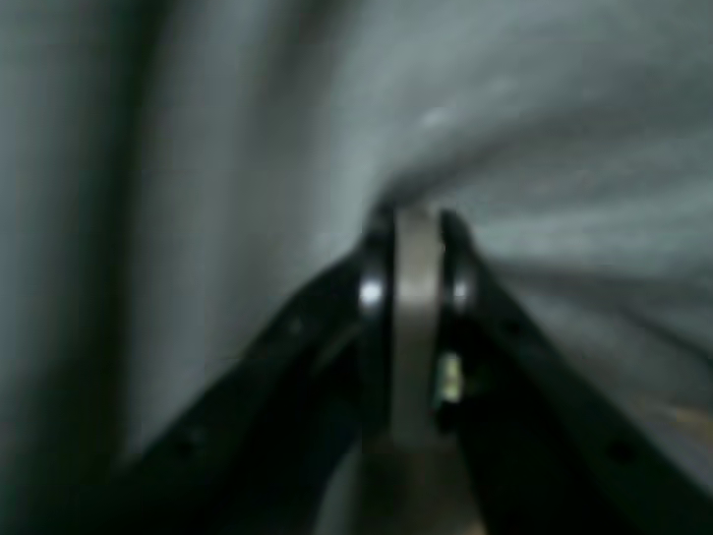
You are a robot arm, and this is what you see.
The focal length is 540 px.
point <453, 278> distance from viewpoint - 9.2 cm.
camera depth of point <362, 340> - 9.5 cm.
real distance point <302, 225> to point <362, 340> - 4.0 cm.
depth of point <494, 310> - 8.6 cm.
